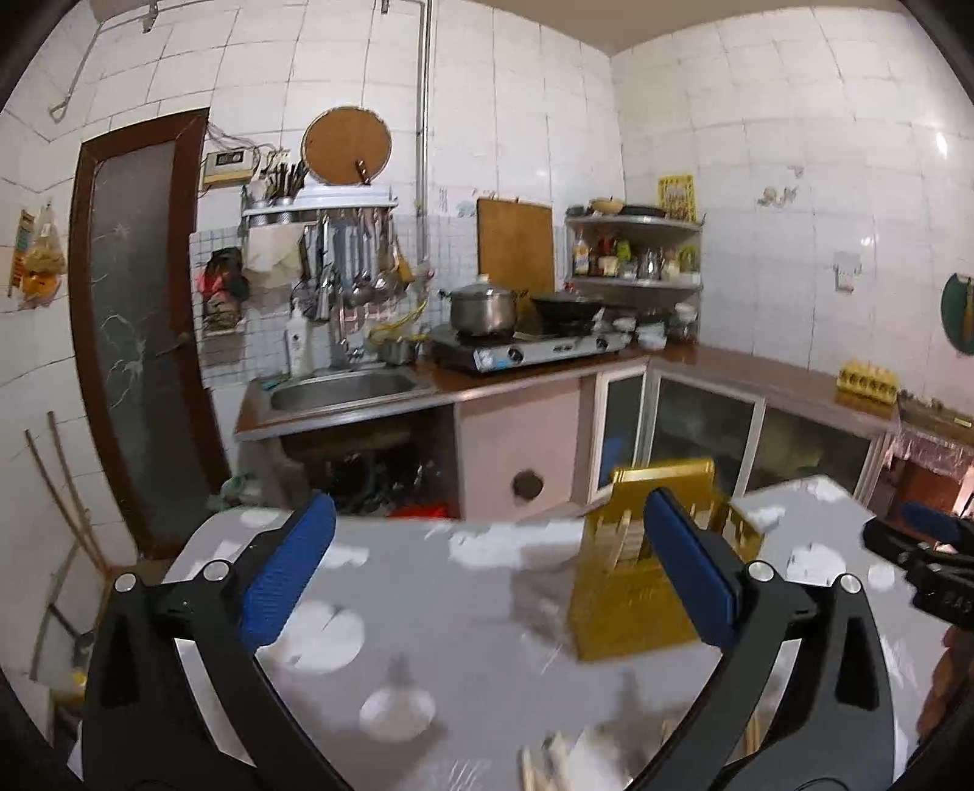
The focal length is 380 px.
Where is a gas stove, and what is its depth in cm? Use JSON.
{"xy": [481, 355], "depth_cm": 113.5}
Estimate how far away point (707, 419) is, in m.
1.286
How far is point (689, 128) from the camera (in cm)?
146.2
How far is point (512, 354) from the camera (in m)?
1.189
